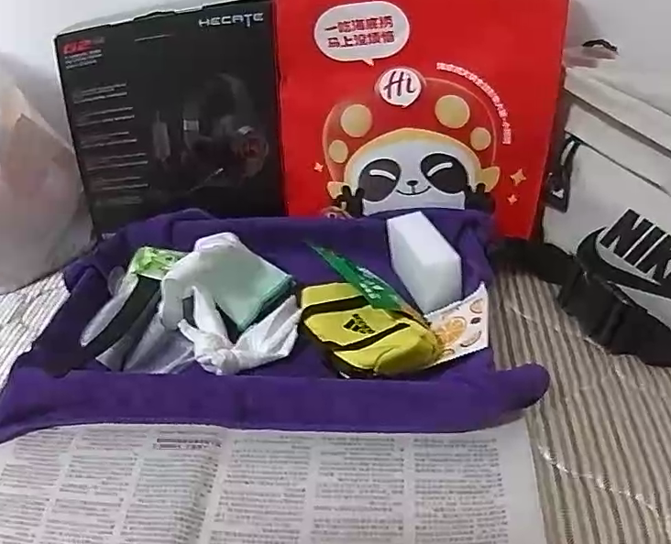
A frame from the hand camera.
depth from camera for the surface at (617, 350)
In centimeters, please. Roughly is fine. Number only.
39
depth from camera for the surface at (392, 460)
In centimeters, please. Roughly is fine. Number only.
32
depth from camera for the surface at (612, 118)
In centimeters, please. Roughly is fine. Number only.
41
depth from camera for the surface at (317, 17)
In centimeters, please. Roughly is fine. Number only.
43
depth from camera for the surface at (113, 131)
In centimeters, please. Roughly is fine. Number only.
50
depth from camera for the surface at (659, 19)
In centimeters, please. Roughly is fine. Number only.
48
